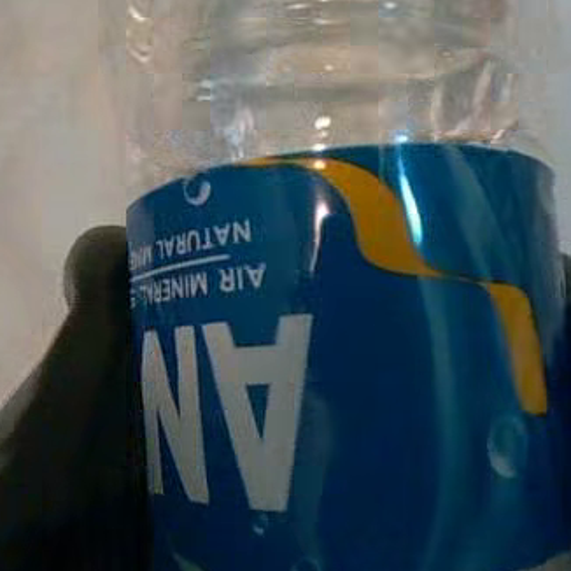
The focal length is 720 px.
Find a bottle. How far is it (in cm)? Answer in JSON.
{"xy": [428, 437], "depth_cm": 6.1}
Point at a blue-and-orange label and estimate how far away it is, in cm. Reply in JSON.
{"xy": [349, 345], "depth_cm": 6.2}
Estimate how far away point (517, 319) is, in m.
0.067
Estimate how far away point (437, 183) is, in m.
0.065
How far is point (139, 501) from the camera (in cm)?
6.8
